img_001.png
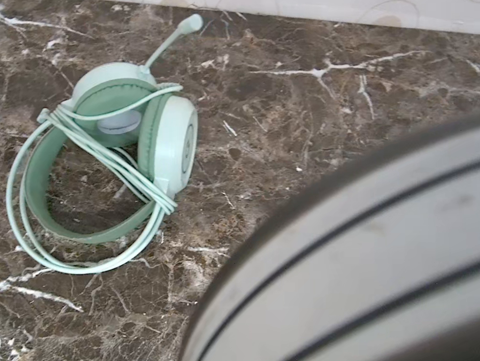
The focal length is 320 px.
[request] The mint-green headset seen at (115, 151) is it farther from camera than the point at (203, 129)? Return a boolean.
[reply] False
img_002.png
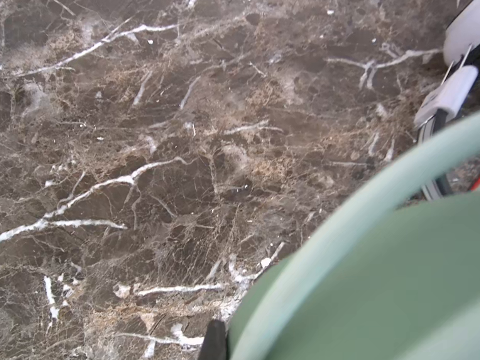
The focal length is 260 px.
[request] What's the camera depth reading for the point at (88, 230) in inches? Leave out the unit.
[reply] 10.0
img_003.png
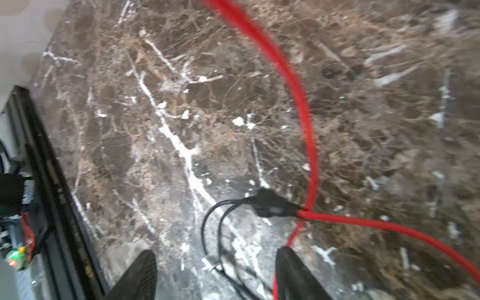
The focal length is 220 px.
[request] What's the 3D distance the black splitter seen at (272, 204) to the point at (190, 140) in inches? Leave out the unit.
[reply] 3.8
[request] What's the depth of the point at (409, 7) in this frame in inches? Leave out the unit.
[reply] 6.1
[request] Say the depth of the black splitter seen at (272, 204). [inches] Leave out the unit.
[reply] 6.8
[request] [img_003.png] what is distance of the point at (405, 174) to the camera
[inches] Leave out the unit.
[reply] 5.7
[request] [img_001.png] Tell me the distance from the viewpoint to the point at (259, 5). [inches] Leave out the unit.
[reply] 20.6
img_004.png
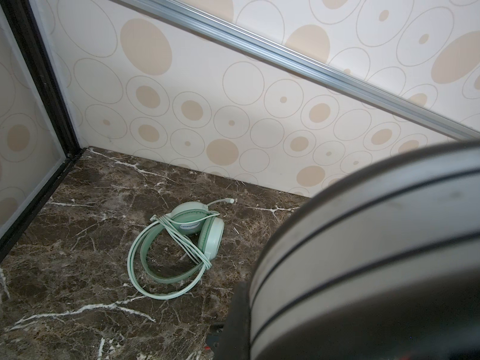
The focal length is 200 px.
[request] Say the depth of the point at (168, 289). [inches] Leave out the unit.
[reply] 18.9
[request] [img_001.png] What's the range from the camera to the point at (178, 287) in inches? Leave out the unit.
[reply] 13.8
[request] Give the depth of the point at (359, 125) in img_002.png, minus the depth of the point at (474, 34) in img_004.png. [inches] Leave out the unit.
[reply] -4.9
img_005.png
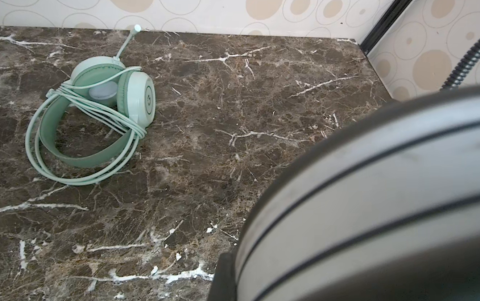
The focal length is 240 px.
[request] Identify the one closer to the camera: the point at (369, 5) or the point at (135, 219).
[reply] point at (135, 219)
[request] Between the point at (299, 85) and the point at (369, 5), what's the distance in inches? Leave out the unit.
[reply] 13.7
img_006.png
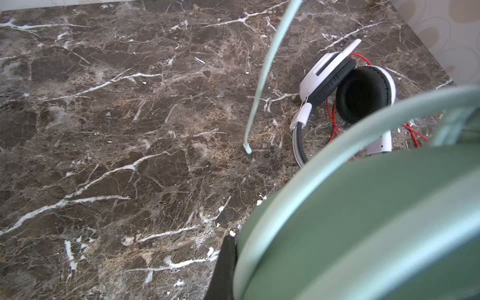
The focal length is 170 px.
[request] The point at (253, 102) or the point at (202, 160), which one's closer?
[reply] point at (202, 160)
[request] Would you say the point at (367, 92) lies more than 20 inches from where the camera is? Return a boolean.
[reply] False
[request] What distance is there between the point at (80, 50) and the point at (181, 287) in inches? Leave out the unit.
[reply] 17.3
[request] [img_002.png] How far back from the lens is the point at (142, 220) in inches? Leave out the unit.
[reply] 10.0
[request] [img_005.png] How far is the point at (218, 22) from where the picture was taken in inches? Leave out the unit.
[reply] 25.6
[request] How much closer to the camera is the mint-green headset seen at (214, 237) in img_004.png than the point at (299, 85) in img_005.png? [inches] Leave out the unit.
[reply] 6.8
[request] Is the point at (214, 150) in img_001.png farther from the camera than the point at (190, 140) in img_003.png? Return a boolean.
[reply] True
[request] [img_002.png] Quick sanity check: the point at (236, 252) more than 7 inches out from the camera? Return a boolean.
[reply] True
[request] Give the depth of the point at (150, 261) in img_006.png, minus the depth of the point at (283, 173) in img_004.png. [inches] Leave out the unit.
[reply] -19.3
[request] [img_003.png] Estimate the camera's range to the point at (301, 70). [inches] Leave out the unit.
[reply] 7.1
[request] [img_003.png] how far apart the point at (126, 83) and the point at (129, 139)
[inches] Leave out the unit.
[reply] 3.1
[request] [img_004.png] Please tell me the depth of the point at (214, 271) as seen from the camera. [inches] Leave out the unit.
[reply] 20.9
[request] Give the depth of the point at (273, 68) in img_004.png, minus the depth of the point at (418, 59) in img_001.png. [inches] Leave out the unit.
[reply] -3.4
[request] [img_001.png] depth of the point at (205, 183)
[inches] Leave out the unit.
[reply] 15.9
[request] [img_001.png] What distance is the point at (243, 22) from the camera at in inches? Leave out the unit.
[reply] 20.3
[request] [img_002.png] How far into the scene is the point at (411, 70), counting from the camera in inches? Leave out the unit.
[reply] 11.0
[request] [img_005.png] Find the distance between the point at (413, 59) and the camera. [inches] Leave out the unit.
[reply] 28.3
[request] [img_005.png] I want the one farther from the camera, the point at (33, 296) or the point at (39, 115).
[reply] point at (39, 115)
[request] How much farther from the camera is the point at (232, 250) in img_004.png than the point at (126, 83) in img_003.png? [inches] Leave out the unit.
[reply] 11.8
